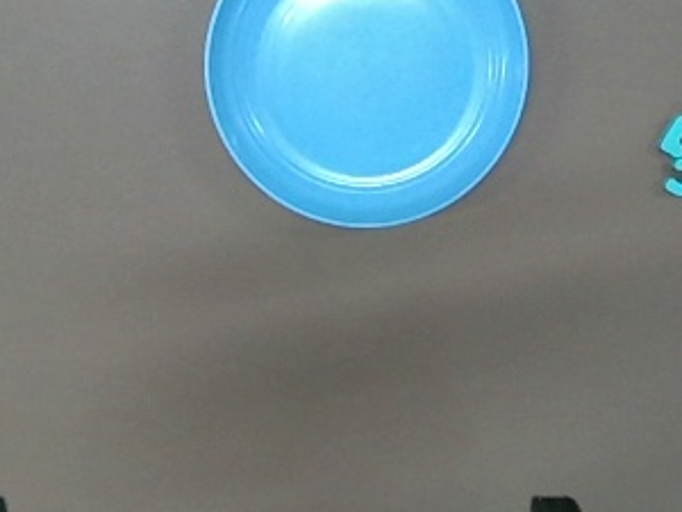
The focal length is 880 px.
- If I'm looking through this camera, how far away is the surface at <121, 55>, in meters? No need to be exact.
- 0.55 m
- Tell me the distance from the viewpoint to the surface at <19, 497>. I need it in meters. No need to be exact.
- 0.64 m
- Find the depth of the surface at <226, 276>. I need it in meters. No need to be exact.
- 0.59 m
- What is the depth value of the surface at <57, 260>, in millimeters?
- 590 mm
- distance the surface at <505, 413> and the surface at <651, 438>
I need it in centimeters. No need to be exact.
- 10 cm
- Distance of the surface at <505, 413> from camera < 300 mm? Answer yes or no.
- no
